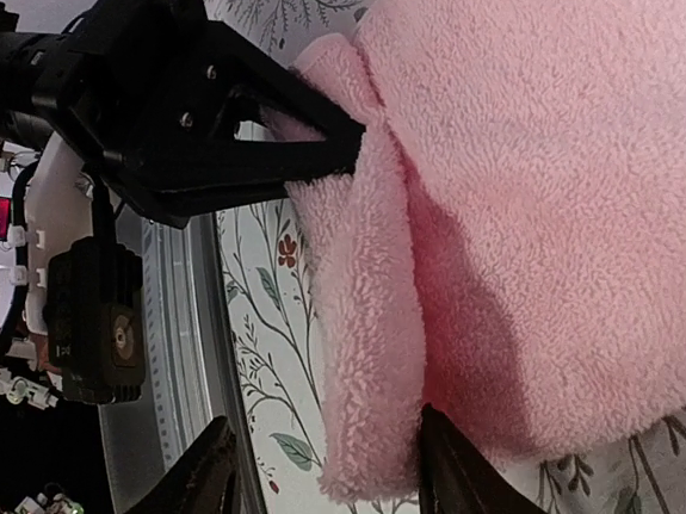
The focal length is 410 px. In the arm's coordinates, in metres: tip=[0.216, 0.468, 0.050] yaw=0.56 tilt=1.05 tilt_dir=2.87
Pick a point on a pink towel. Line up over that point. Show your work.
Pink towel: at (507, 251)
Where the gripper would land: (328, 433)
Offset right in the image ≈ 0.034 m
Offset up in the image ≈ 0.045 m
Image right, in the arm's axes = (cos(yaw), sin(yaw)) = (cos(0.56), sin(0.56)) = (0.847, 0.531)
Image up, in the arm's axes = (-sin(yaw), cos(yaw)) = (-0.531, 0.847)
Move = offset right × image right + offset up × image up = 0.034 × (0.847, 0.531) + 0.045 × (-0.531, 0.847) = (0.005, 0.056) m
New position = tip + move = (0.216, 0.468) + (0.005, 0.056) = (0.221, 0.524) m
Length of the move = √(0.005² + 0.056²) = 0.056 m
Lined up before moving (within 0.02 m)? 0.056 ≥ 0.02, so no
